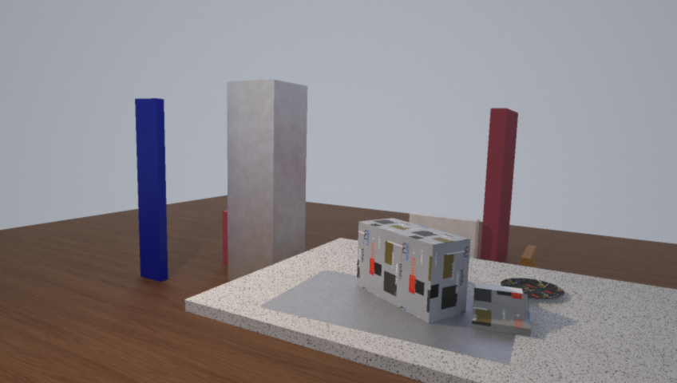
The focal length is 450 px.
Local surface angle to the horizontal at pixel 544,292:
1 degree
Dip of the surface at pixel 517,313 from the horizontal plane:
15 degrees
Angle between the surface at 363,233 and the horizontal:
90 degrees
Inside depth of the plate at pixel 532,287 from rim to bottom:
0.9 cm
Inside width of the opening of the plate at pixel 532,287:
14.1 cm
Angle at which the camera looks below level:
7 degrees
